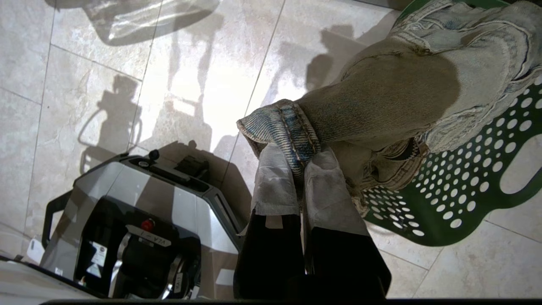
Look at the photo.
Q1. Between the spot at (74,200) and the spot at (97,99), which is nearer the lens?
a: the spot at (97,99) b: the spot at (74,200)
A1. b

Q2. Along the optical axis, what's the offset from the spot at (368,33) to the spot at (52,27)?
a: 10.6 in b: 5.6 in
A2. b

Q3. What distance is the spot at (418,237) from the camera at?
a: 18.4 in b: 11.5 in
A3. a

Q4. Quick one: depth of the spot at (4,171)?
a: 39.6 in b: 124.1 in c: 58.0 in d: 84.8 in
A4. a

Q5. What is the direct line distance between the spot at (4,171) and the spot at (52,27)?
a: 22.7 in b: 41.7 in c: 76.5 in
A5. a

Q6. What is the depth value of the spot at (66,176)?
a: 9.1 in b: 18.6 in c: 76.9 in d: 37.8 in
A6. d

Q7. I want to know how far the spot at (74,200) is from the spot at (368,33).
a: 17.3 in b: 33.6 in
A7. b

